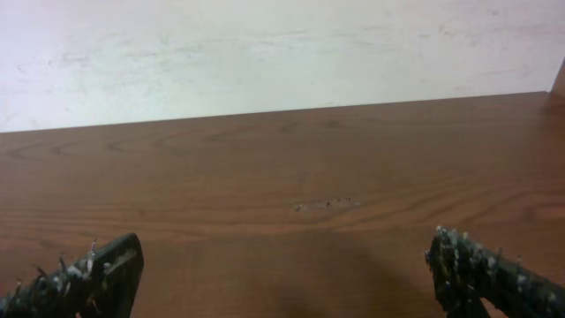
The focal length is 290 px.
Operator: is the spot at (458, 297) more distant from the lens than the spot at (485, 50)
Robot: no
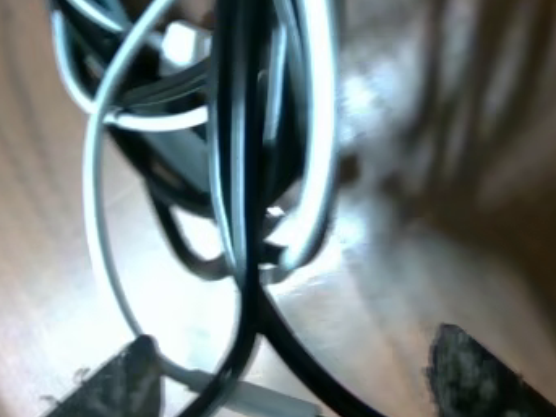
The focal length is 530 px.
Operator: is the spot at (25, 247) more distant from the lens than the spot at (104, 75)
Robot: yes
